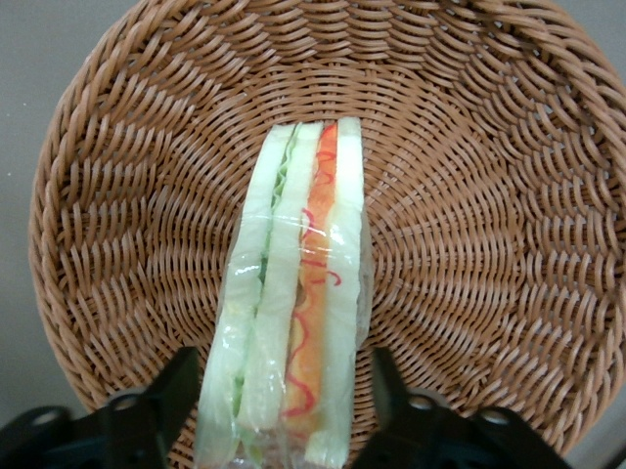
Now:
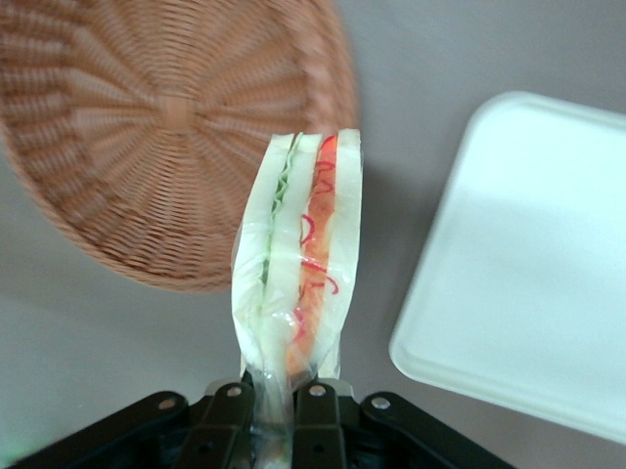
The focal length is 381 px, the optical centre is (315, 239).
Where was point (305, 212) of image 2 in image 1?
moved
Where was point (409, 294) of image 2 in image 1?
out of view
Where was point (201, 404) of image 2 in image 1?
on the gripper
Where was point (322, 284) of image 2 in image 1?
moved
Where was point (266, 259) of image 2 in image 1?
moved
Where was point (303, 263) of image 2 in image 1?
moved
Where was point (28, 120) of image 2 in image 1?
[94, 192]
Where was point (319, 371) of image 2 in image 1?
moved
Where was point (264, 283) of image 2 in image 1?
moved
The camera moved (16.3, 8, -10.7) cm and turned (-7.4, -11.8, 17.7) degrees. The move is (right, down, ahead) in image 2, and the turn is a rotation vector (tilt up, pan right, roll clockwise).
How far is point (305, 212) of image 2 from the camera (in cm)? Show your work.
In image 1: it moved, so can't triangulate
Depth by eye ≈ 14.7 cm
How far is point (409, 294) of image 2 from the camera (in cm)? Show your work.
In image 1: out of view, so can't triangulate
Depth by eye ≈ 35.2 cm
